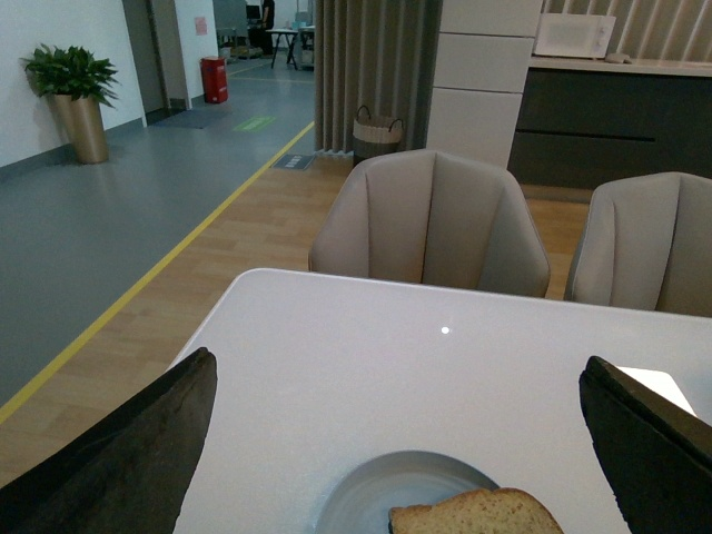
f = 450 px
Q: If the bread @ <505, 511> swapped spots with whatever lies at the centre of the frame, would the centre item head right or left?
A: right
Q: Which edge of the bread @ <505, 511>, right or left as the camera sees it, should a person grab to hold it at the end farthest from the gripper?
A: right
